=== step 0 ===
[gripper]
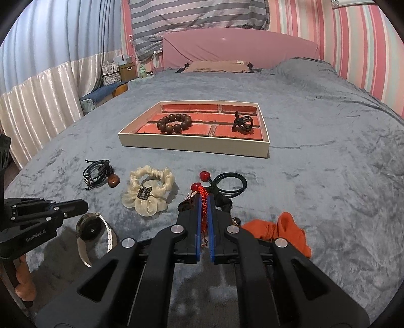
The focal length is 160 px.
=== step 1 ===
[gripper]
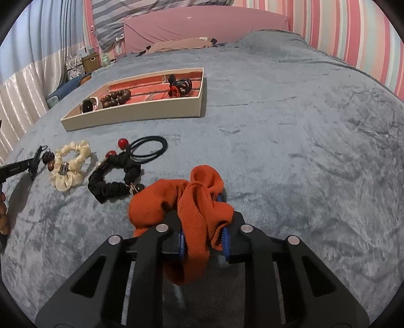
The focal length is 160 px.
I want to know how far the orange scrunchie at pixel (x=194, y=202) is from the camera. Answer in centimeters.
9.1
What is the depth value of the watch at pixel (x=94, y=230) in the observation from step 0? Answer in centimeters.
15.9
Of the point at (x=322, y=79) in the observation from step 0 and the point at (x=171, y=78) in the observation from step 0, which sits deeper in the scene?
point at (x=171, y=78) in the observation from step 0
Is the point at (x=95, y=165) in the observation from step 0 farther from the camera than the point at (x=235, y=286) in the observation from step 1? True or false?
True.
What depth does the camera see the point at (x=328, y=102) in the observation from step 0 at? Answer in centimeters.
51.0
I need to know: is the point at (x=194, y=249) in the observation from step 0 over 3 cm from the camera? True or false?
True.
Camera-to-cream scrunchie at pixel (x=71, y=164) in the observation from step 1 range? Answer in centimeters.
14.6
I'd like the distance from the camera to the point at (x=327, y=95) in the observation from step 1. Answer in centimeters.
27.2
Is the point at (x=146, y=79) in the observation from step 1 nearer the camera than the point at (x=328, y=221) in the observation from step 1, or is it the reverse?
point at (x=328, y=221) in the observation from step 1
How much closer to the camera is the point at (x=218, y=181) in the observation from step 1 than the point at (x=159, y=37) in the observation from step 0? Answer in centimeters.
137.7
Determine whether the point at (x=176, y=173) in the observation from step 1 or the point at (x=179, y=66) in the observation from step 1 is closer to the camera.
point at (x=176, y=173) in the observation from step 1
